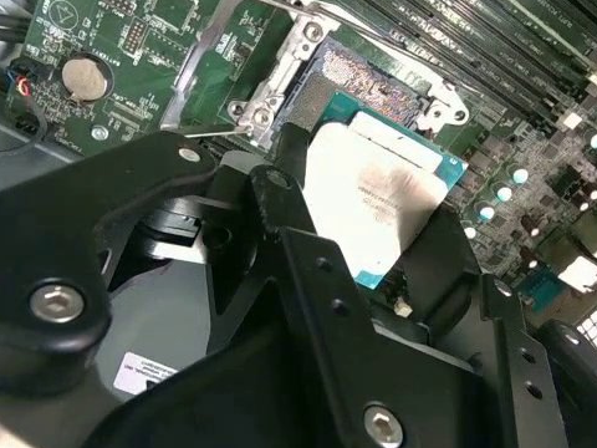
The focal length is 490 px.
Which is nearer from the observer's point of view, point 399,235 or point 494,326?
point 494,326

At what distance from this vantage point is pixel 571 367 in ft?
0.342

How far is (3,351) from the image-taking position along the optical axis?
5.9 cm

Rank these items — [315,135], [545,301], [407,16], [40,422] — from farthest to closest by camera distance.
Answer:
1. [545,301]
2. [407,16]
3. [315,135]
4. [40,422]

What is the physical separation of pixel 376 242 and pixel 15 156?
17.7 centimetres

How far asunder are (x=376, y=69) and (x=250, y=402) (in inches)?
7.51

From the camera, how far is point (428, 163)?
0.143 metres

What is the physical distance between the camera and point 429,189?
14.5 cm

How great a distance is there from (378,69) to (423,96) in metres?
0.027

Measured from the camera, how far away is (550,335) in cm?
11.1

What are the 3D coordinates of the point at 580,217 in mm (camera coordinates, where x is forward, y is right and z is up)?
(266, 159, 4)

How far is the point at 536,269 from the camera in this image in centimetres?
28.6

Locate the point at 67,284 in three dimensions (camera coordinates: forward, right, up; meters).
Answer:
(0.068, -0.031, -0.008)

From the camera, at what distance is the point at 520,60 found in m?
0.223

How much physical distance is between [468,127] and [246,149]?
113 millimetres

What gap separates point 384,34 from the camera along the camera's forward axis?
0.220 m

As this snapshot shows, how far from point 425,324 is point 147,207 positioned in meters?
0.080

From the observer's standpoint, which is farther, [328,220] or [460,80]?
[460,80]

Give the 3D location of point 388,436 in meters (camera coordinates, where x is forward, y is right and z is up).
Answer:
(0.064, 0.012, -0.028)

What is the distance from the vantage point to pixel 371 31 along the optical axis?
204mm

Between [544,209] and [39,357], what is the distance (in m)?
0.267

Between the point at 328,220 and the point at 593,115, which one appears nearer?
the point at 328,220

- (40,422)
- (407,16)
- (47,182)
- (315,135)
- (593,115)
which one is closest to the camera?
(40,422)
